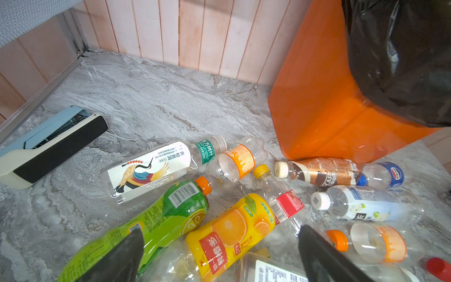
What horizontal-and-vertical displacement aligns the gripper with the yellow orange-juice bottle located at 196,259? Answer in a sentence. Relative to where the gripper currently aims, the yellow orange-juice bottle located at 196,259 lies 1.1 inches to the left and 4.2 inches down.
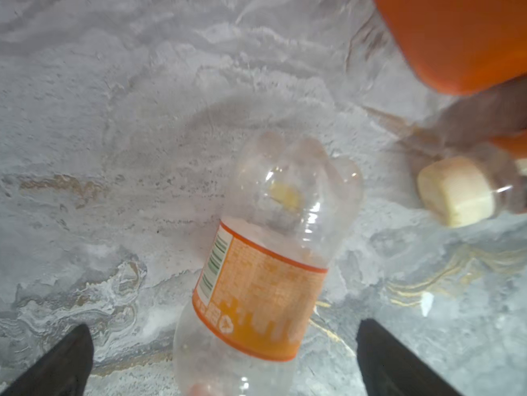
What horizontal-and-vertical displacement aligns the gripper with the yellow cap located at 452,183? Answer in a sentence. Relative to where the gripper currently aims, the yellow cap located at 452,183 lies 4.3 inches to the right and 1.2 inches up.
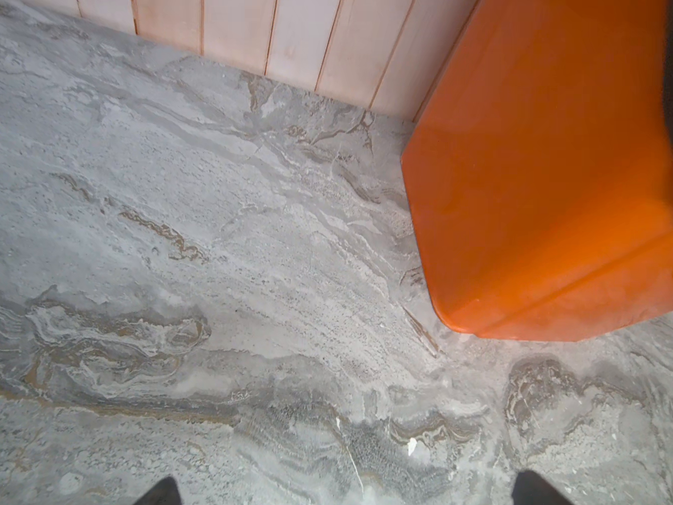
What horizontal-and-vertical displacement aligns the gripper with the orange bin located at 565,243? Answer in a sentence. Relative to where the gripper currently aims, the orange bin lies 5.6 inches to the right and 0.9 inches up.
